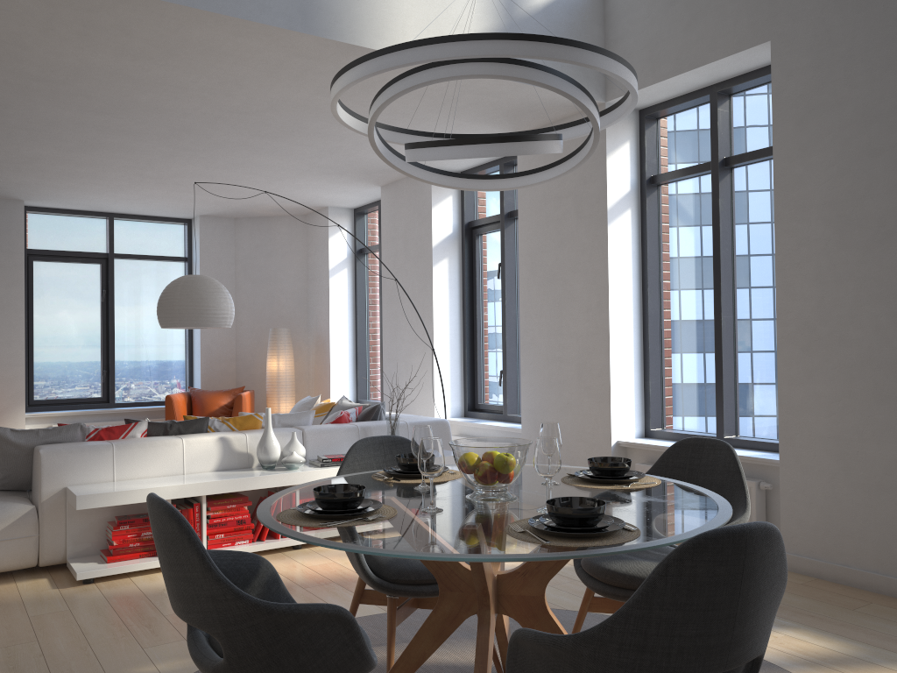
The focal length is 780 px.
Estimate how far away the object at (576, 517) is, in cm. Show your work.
Edges: (528, 522), (624, 522)
Actual span ≈ 25.8 cm
Span in pixels = 624 − 528 = 96 px
Depth = focal length × actual span / span in pixels = 780 × 25.8 / 96 = 209.6 cm
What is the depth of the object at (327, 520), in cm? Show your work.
Edges: (277, 519), (396, 514)
Actual span ≈ 35.8 cm
Span in pixels = √((396 − 277)² + (519 − 514)²) = 119 px
Depth = focal length × actual span / span in pixels = 780 × 35.8 / 119 = 234.7 cm
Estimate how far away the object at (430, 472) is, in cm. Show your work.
Edges: (430, 436), (434, 513)
Actual span ≈ 23.4 cm
Span in pixels = √((434 − 430)² + (513 − 436)²) = 77 px
Depth = focal length × actual span / span in pixels = 780 × 23.4 / 77 = 237.0 cm
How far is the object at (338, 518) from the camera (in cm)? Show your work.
Edges: (295, 518), (393, 514)
Actual span ≈ 29.5 cm
Span in pixels = √((393 − 295)² + (518 − 514)²) = 98 px
Depth = focal length × actual span / span in pixels = 780 × 29.5 / 98 = 234.8 cm
